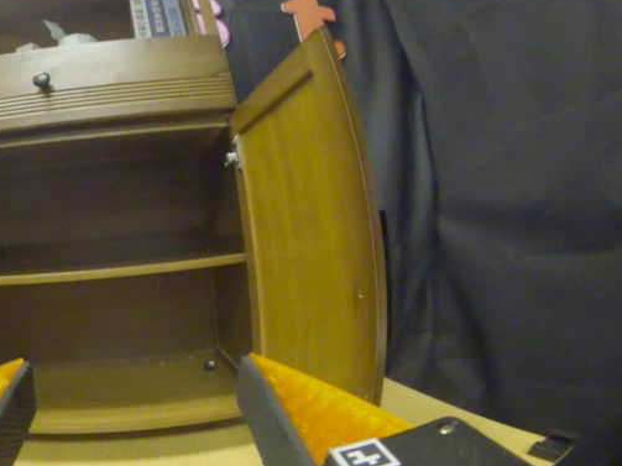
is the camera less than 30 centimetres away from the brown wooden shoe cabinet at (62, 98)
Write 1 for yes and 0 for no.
0

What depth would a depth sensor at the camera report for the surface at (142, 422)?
about 55.6 centimetres

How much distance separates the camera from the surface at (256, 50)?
about 95.8 centimetres

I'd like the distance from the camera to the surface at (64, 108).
about 42.0 centimetres

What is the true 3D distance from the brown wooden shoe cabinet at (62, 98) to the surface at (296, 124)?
about 31.8 centimetres

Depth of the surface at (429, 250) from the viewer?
about 113.8 centimetres

